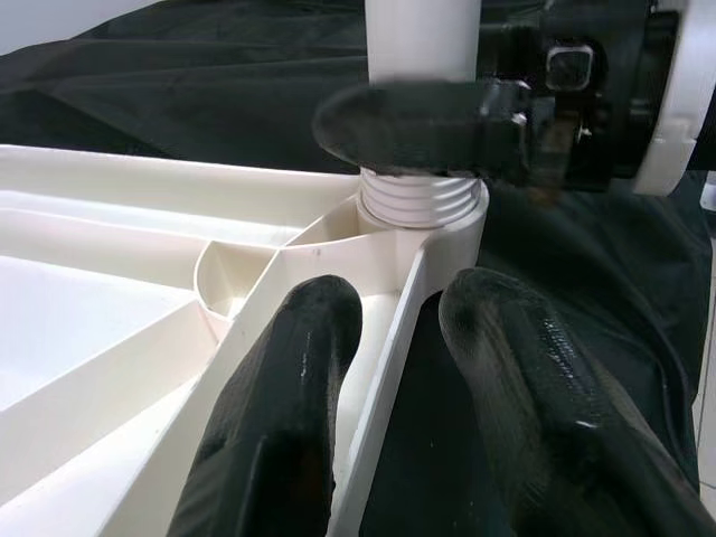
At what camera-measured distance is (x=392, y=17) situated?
132 millimetres

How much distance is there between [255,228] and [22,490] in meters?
0.138

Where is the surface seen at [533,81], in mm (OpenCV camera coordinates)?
(50, -56, 135)

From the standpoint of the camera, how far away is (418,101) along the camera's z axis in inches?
5.18

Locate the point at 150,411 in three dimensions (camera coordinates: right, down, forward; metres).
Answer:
(-0.078, 0.052, 0.166)

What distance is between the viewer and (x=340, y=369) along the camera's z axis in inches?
3.20

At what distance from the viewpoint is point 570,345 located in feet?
0.217

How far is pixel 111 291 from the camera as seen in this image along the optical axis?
220 mm

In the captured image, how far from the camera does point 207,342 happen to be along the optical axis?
0.177m

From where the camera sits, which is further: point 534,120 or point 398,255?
point 398,255

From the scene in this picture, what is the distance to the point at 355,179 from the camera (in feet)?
0.652

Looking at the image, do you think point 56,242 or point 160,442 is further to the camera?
point 56,242

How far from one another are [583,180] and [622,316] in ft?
0.367

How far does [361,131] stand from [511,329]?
0.093 m

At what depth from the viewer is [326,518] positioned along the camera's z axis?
0.067 meters

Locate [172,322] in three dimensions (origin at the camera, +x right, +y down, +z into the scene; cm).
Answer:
(-6.9, 2.0, 16.5)

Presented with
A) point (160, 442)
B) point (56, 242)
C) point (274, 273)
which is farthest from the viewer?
point (56, 242)

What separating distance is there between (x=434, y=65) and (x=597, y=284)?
15.7 cm

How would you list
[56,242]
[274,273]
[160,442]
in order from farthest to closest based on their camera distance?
[56,242]
[274,273]
[160,442]

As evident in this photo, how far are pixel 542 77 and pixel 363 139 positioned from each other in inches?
2.18

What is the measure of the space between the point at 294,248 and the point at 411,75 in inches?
2.89

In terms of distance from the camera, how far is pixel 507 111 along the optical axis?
0.426 feet
